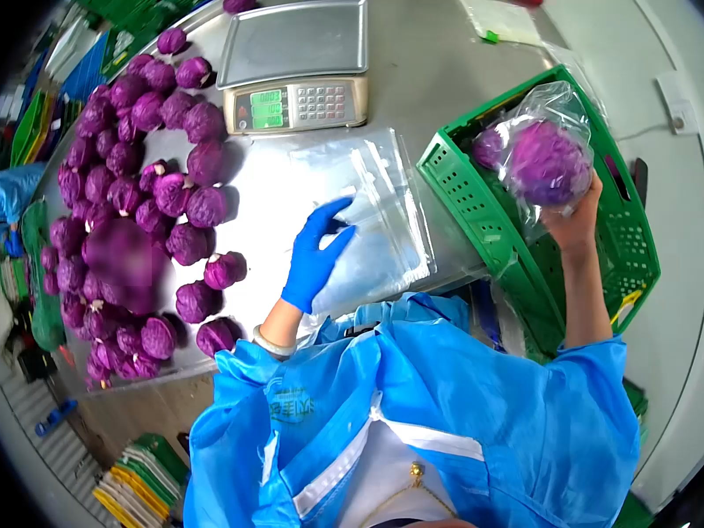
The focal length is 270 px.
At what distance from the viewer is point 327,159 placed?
1.950 feet

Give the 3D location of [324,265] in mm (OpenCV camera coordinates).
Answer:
(-37, 2, 352)

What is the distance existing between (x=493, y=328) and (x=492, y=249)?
84.3 centimetres

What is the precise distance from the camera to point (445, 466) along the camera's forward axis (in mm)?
133

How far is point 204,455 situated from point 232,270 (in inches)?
18.31

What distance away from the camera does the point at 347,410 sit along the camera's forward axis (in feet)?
0.648

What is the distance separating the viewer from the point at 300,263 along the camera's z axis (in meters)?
0.356

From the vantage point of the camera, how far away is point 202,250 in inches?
23.01

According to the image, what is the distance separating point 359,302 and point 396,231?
0.623 feet

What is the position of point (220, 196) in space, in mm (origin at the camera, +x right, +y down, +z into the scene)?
(-302, -153, 550)

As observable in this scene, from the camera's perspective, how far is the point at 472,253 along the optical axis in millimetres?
653

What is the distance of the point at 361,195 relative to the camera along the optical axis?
0.586 m

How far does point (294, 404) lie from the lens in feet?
0.759

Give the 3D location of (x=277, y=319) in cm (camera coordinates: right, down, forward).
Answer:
(-10.2, 7.5, 35.4)

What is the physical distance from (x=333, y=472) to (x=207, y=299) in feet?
1.812

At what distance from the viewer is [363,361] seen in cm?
27.2
